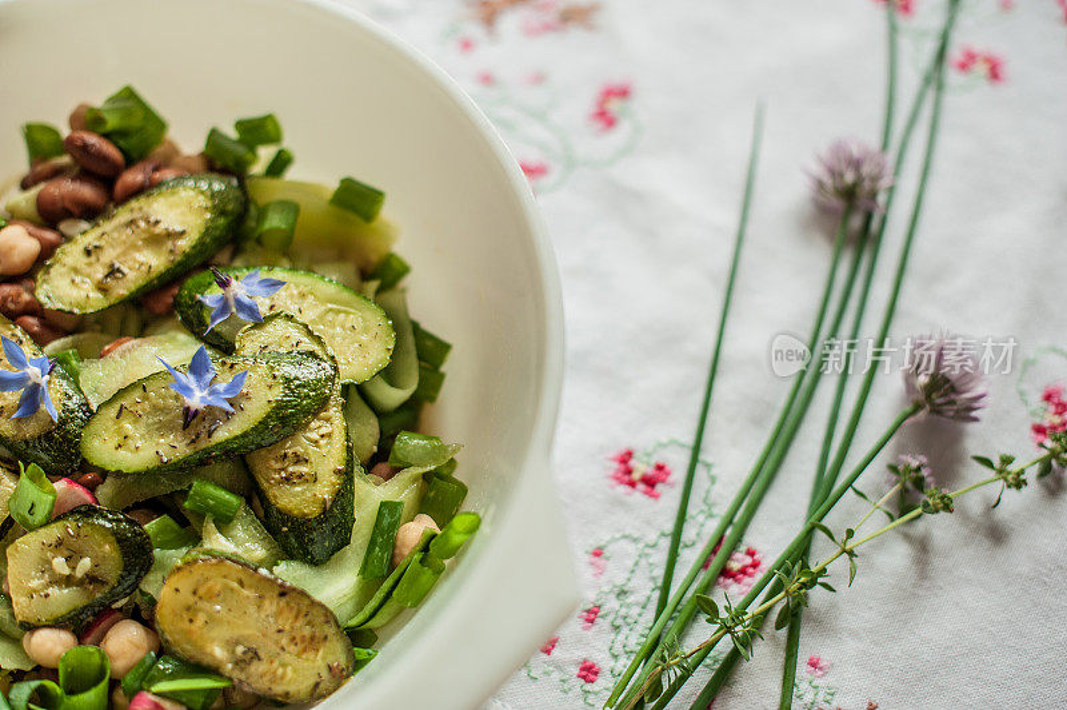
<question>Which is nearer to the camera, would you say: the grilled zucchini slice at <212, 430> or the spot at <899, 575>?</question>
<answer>grilled zucchini slice at <212, 430></answer>
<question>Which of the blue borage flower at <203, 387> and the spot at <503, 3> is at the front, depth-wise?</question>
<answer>blue borage flower at <203, 387></answer>
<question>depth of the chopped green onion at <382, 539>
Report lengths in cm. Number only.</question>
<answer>31.2</answer>
